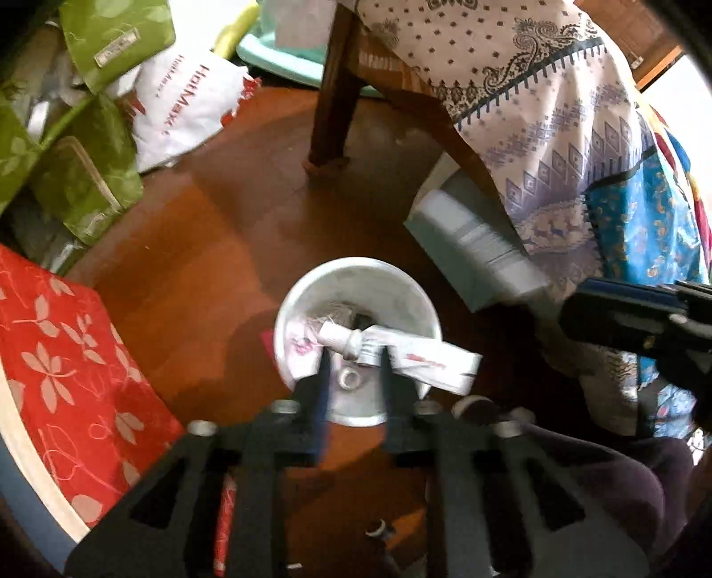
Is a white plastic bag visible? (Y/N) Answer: Y
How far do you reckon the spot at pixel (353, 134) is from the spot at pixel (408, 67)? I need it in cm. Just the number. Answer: 43
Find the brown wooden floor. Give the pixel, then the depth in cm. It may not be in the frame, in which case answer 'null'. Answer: (231, 231), 48 centimetres
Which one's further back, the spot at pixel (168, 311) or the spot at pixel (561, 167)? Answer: spot at pixel (168, 311)
